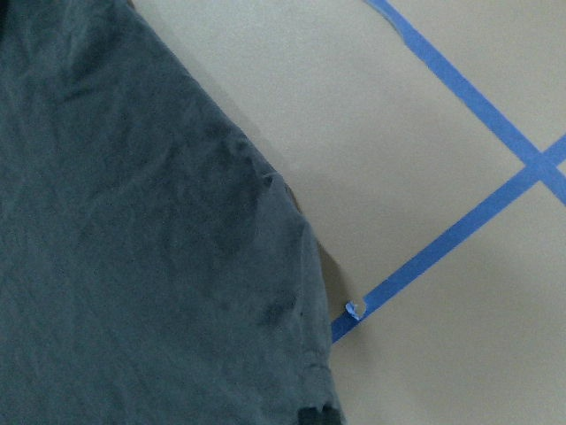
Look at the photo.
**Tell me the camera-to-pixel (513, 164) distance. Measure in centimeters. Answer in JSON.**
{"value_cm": 22.1}

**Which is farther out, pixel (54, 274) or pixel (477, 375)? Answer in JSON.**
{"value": "pixel (54, 274)"}

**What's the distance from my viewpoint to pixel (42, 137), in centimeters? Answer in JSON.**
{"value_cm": 29.7}

